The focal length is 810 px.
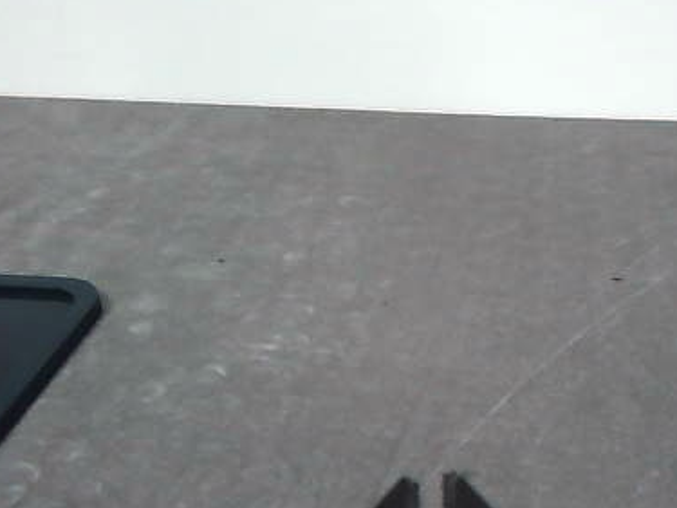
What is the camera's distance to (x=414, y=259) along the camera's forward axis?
47.6 cm

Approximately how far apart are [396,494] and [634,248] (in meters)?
0.40

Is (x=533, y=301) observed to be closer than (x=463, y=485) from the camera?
No

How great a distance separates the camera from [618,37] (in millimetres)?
658

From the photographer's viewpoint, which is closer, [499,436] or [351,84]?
[499,436]

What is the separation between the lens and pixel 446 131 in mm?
680

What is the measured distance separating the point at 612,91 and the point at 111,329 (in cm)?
46.3

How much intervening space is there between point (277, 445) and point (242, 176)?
11.80 inches

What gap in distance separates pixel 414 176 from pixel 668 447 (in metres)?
0.32

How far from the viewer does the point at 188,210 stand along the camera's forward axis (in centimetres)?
54.9

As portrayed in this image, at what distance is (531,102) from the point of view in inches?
27.33

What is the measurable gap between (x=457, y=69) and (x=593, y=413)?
16.49 inches

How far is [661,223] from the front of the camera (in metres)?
0.51

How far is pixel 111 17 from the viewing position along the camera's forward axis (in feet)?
2.40

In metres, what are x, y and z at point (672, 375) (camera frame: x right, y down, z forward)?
(0.154, 0.056, 0.362)

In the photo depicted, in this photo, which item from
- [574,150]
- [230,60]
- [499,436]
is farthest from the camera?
[230,60]

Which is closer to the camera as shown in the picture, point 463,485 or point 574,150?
point 463,485

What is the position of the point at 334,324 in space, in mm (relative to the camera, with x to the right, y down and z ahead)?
(-2, 36, 416)

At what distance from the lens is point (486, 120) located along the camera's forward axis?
0.70 m

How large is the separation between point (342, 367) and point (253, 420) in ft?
0.17

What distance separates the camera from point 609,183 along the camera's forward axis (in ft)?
1.87

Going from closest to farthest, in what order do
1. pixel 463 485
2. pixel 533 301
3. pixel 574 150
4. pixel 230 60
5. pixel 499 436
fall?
pixel 463 485 < pixel 499 436 < pixel 533 301 < pixel 574 150 < pixel 230 60

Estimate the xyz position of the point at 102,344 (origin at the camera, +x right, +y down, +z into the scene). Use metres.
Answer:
(-0.114, 0.044, 0.410)
